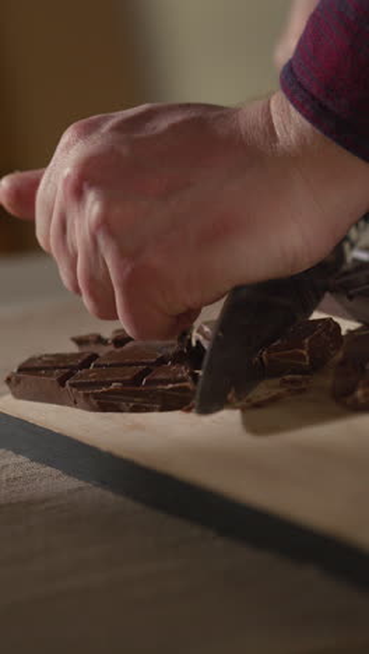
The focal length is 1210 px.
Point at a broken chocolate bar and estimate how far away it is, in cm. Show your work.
Location: (106, 380)
Edges: (7, 379), (192, 380)
Size in the image = √((192 − 7)² + (380 − 379)²) = 185 px
Actual size ≈ 9.5 cm
Distance = focal length × actual size ÷ size in the image = 1210 × 9.5 ÷ 185 = 62.1 cm
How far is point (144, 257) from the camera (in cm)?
58.8
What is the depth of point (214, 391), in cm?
57.3
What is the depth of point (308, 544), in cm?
48.2
